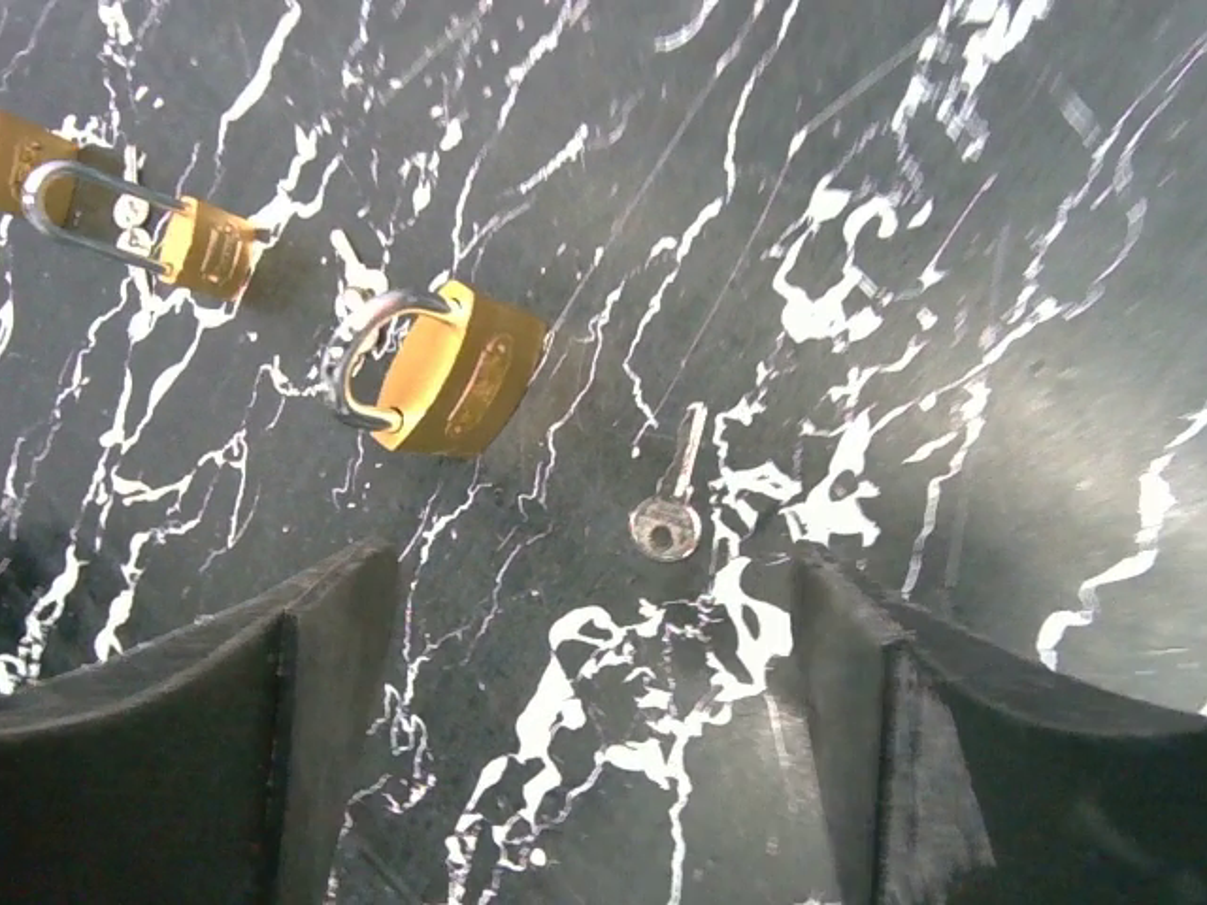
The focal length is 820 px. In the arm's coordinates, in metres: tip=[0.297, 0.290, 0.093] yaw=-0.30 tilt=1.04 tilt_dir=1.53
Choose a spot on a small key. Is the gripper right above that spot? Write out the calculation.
Small key: at (666, 523)
Spot straight below the gripper: (717, 555)
Offset right in the image ≈ -0.014 m
Offset up in the image ≈ 0.009 m
Image right, in the arm's axes = (cos(yaw), sin(yaw)) = (cos(-0.30), sin(-0.30)) = (0.955, -0.296)
Image up, in the arm's axes = (-sin(yaw), cos(yaw)) = (0.296, 0.955)
Move = offset right * image right + offset up * image up = -0.014 * (0.955, -0.296) + 0.009 * (0.296, 0.955) = (-0.011, 0.013) m
New position = tip + move = (0.297, 0.290) + (-0.011, 0.013) = (0.286, 0.303) m
Distance to move = sqrt((-0.011)^2 + 0.013^2) = 0.017 m
Lined up (within 0.02 m)? 0.017 < 0.02, so yes
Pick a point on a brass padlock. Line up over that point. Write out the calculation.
Brass padlock: at (466, 362)
Spot straight below the gripper: (717, 555)
Offset right in the image ≈ -0.056 m
Offset up in the image ≈ 0.051 m
Image right, in the arm's axes = (cos(yaw), sin(yaw)) = (cos(-0.30), sin(-0.30)) = (0.955, -0.296)
Image up, in the arm's axes = (-sin(yaw), cos(yaw)) = (0.296, 0.955)
Move = offset right * image right + offset up * image up = -0.056 * (0.955, -0.296) + 0.051 * (0.296, 0.955) = (-0.038, 0.065) m
New position = tip + move = (0.297, 0.290) + (-0.038, 0.065) = (0.259, 0.355) m
Distance to move = sqrt((-0.038)^2 + 0.065^2) = 0.075 m
Lined up before the move (within 0.02 m)? 0.075 >= 0.02, so no
